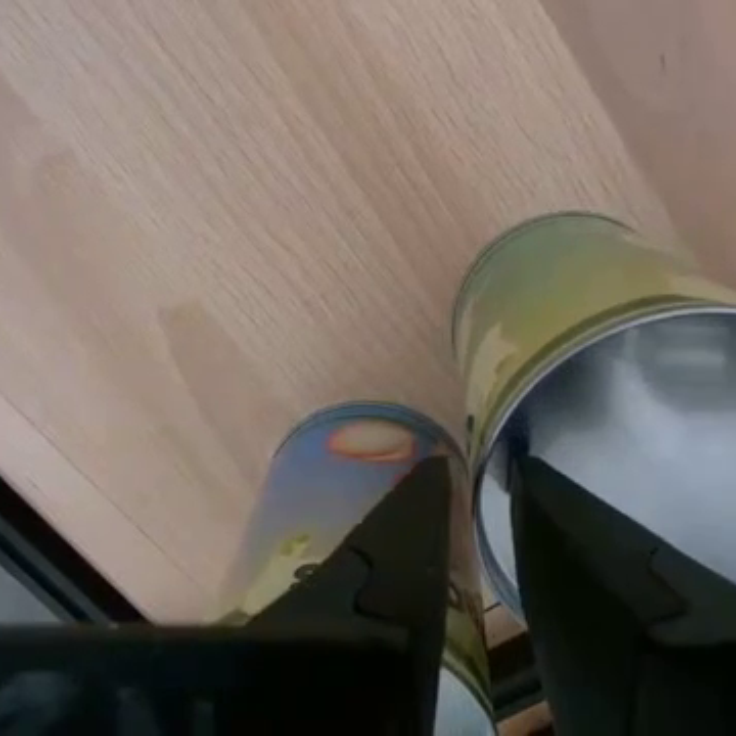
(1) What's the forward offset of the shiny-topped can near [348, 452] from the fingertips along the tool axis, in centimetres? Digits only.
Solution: 6.1
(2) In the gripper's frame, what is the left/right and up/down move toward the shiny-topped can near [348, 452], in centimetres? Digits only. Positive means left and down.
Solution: 3.1, 2.7
